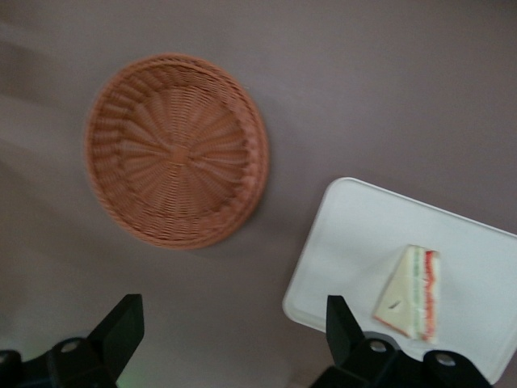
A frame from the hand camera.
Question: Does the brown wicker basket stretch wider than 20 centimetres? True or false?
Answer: True

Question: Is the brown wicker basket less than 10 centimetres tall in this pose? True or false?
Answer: True

